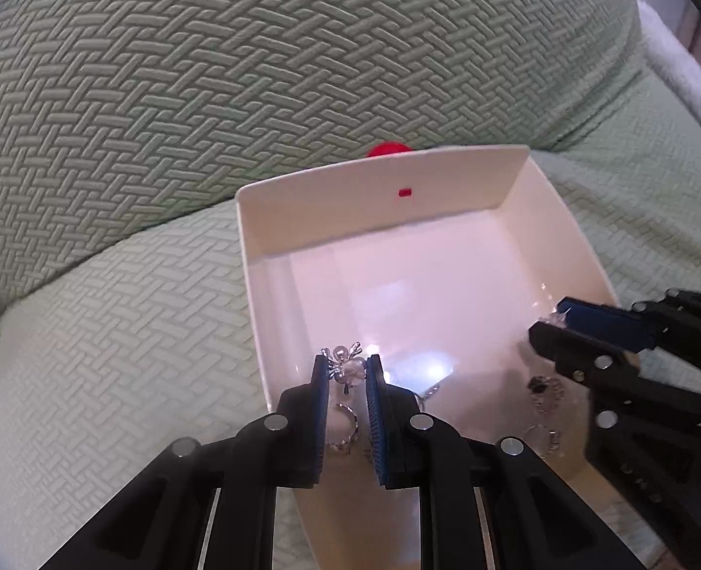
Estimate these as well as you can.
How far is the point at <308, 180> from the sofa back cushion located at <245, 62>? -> 8.8cm
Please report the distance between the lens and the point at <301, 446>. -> 6.8cm
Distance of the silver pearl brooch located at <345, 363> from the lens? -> 13.7cm
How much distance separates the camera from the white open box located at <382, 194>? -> 14.4cm
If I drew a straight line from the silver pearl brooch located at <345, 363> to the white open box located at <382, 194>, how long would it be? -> 8.3cm
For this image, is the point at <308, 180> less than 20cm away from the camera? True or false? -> true
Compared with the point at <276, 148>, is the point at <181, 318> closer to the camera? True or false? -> true
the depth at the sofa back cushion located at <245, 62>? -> 12.7cm
